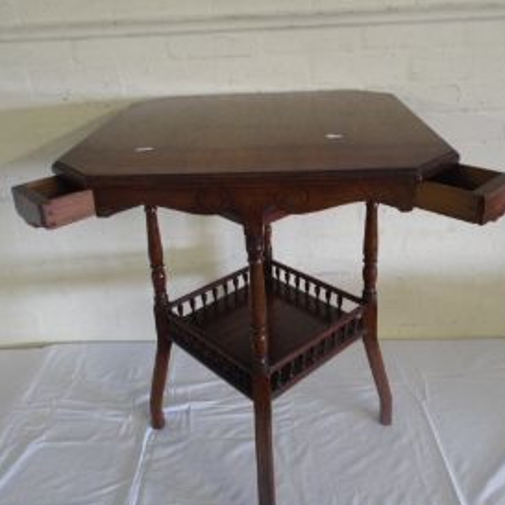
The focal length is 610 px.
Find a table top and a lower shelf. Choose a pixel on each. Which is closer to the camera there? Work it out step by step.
Table top: pixel (259, 139), depth ≈ 119.6 cm
Lower shelf: pixel (289, 326), depth ≈ 149.5 cm
Depths: 119.6 < 149.5
Closer: table top
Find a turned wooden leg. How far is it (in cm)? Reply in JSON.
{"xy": [259, 378], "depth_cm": 128.2}
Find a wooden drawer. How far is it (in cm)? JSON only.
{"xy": [468, 193], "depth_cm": 96.2}
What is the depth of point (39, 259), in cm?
194.3
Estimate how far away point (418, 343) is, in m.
1.98
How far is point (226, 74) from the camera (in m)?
1.70
